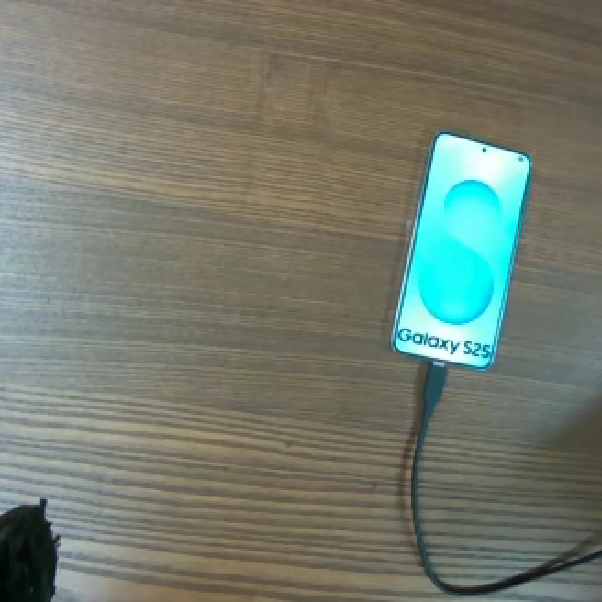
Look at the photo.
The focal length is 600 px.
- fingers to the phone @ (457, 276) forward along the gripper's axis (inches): 11.7
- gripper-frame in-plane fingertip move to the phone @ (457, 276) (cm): 7.6 right, 6.7 down
